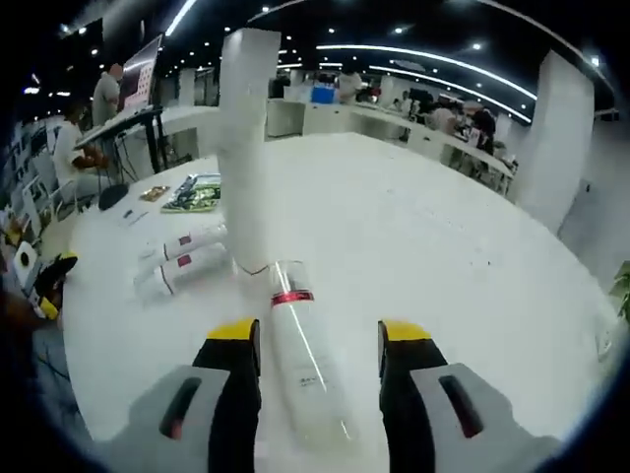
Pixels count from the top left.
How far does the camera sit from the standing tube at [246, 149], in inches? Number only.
5.1

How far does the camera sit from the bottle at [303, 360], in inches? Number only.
4.9

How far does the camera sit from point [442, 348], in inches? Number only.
6.5

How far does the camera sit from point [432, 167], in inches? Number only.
27.0

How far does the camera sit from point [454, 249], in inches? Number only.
11.7

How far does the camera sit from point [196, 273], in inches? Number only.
7.6

